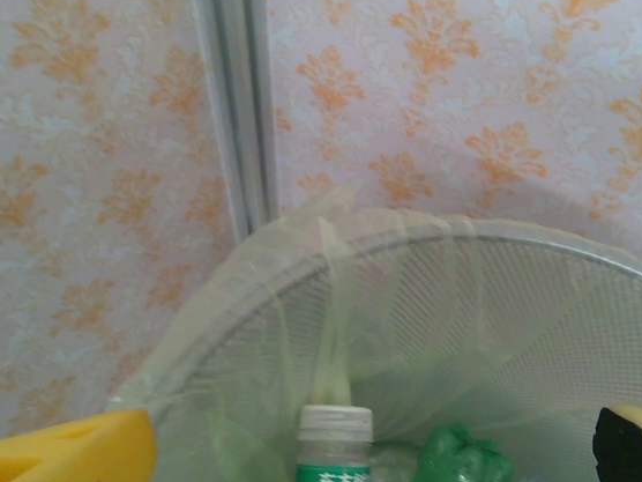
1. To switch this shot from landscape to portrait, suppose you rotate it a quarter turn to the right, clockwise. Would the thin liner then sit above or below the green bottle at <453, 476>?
above
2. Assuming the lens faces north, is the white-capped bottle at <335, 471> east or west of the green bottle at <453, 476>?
west
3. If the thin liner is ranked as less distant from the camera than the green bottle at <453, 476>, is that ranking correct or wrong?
correct
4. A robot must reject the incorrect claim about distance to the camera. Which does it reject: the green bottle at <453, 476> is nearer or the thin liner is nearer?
the green bottle is nearer
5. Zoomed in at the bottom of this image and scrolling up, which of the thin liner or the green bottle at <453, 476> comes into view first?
the green bottle
